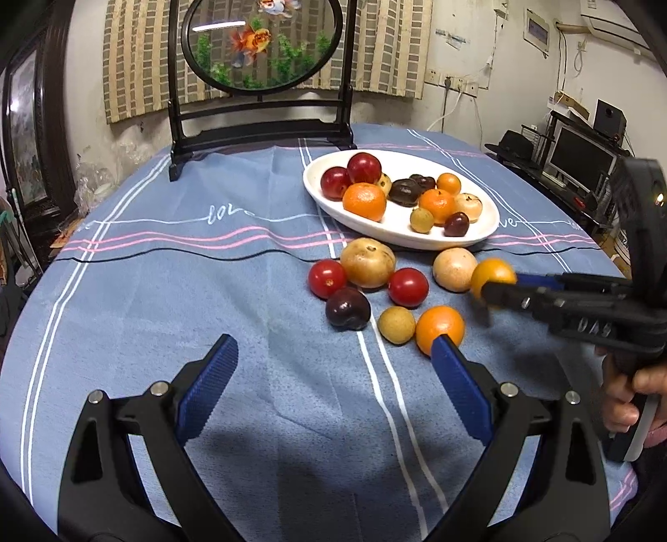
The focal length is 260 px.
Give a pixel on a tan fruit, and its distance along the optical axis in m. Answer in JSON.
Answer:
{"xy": [367, 262], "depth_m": 0.197}

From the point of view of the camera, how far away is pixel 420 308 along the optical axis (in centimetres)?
19.9

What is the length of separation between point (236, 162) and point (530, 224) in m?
0.504

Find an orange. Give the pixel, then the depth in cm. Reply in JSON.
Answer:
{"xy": [439, 327], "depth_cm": 15.3}

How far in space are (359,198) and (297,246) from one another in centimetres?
7.7

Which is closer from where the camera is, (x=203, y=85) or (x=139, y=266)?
(x=139, y=266)

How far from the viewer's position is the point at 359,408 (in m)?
0.133

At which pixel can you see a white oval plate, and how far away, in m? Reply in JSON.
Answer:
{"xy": [417, 239], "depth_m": 0.215}

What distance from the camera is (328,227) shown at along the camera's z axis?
0.270 m

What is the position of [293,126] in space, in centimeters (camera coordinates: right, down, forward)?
(-8.0, -27.5, 45.6)

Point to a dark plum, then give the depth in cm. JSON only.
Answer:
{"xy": [348, 308], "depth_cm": 17.0}

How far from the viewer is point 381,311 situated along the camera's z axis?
196 millimetres

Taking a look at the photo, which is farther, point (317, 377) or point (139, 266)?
point (139, 266)

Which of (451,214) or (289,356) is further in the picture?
(451,214)

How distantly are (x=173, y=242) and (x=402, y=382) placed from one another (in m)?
0.249

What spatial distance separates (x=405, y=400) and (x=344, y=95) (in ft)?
1.685

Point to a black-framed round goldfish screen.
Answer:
(262, 45)

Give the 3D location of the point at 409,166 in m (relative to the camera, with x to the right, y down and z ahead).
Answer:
(0.126, -0.162, 0.391)

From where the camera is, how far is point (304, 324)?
0.181 metres

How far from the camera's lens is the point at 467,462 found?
0.101 m

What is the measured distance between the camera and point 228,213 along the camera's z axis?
0.882 ft

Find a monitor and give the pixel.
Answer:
[579,158]

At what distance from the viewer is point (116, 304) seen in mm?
166
